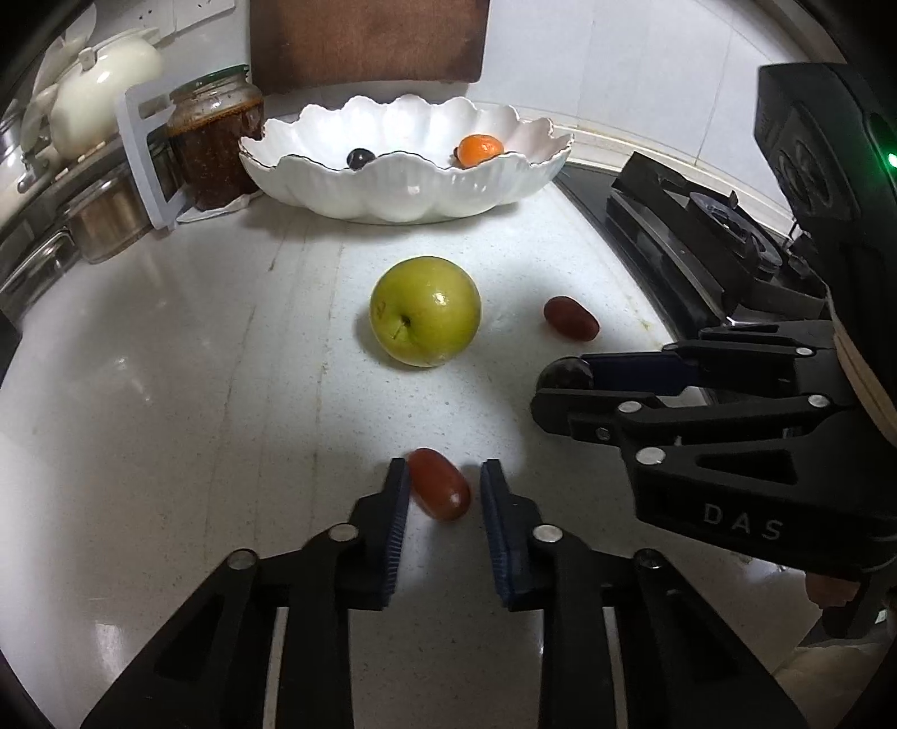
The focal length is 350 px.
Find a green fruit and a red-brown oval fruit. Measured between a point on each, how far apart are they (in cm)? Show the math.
Green fruit: at (425, 302), depth ≈ 13.0 cm
Red-brown oval fruit: at (440, 487), depth ≈ 11.6 cm
Gap across the image ≈ 6.7 cm
Depth gap = 13.0 − 11.6 = 1.4 cm
Straight-line distance = √(gap across the image² + depth gap²) = √(6.7² + 1.4²) = 6.8 cm
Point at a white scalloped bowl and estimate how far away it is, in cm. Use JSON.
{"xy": [412, 183], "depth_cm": 16.9}
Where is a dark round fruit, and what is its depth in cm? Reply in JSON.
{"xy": [359, 158], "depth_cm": 26.0}
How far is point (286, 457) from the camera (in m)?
0.13
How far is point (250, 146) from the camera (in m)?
0.20
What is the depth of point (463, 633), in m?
0.10
